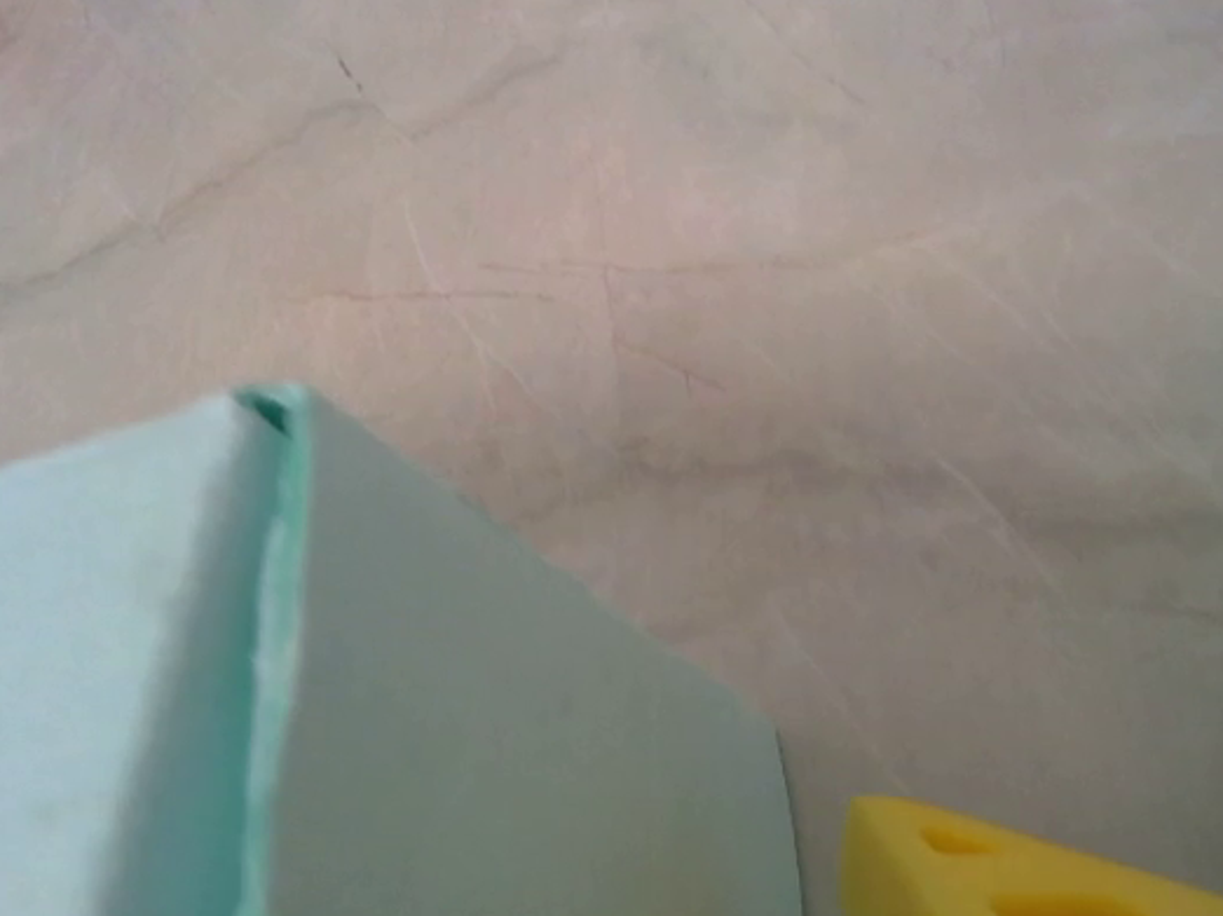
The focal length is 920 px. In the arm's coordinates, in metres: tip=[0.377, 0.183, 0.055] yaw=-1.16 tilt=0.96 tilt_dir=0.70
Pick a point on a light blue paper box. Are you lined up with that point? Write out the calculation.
Light blue paper box: pixel (268, 764)
Where the gripper would land if lowered vertically: (629, 847)
Error right in the image ≈ 0.001 m
Error up in the image ≈ 0.000 m
Image right, in the arm's axes = (cos(yaw), sin(yaw)) = (cos(-1.16), sin(-1.16)) = (0.399, -0.917)
Image up, in the arm's axes = (-sin(yaw), cos(yaw)) = (0.917, 0.399)
Move = error right · image right + error up · image up = 0.001 · (0.399, -0.917) + 0.000 · (0.917, 0.399) = (0.000, -0.001) m
Goal = tip + move = (0.377, 0.183) + (0.000, -0.001) = (0.377, 0.182) m
Length of the move = √(0.000² + (-0.001)²) = 0.001 m
Lined up (within 0.02 m)? 0.001 < 0.02, so yes
